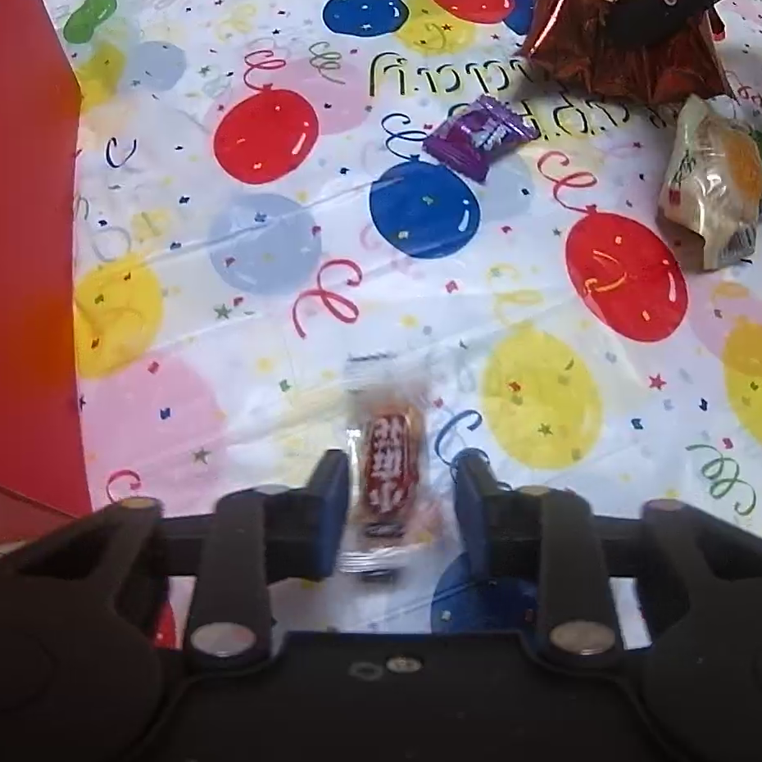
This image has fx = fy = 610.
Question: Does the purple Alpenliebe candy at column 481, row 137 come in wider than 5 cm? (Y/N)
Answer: N

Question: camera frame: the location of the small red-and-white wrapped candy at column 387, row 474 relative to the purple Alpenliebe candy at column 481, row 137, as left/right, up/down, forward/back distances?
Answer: 3.2 cm to the left, 10.5 cm down, 6.2 cm back

